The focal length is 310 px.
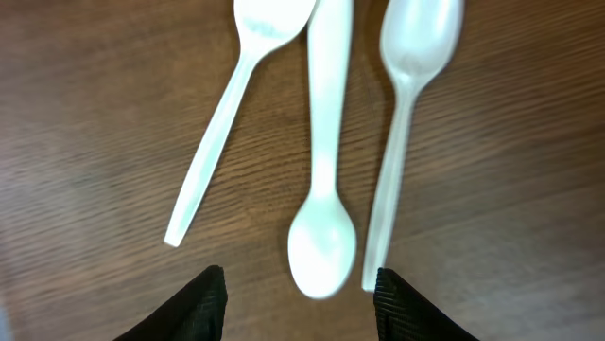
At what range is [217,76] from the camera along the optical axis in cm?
15.4

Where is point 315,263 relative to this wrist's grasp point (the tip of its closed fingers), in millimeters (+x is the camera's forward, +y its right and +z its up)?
(53, 8, -11)

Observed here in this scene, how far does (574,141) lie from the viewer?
16.5 centimetres

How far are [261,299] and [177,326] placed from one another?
0.342 ft

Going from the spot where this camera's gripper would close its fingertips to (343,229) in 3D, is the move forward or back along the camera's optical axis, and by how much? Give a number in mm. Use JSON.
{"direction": "forward", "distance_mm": 56}

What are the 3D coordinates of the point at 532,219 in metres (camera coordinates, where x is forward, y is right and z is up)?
(0.165, 0.127, -0.027)

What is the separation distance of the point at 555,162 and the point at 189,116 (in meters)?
0.195

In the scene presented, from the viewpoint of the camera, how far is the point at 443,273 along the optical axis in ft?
0.535

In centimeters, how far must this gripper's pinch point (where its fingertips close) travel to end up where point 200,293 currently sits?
3.2

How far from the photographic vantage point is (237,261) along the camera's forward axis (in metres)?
0.157

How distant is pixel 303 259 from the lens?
0.148 meters

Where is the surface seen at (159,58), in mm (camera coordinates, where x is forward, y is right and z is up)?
(152, -70, 55)

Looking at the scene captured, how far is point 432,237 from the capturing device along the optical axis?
16.2 cm

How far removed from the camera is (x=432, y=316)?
0.063m

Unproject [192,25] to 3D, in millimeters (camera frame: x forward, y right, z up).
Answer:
(152, -54, 72)

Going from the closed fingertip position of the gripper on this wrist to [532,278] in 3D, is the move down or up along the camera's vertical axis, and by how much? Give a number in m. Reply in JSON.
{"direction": "down", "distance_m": 0.024}

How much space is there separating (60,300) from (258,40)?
163 millimetres

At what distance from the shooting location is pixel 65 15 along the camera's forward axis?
0.149m

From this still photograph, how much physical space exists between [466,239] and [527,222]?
1.38 inches

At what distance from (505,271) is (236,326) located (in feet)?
0.481

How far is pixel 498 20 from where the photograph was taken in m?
0.161

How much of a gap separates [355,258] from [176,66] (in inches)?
5.25
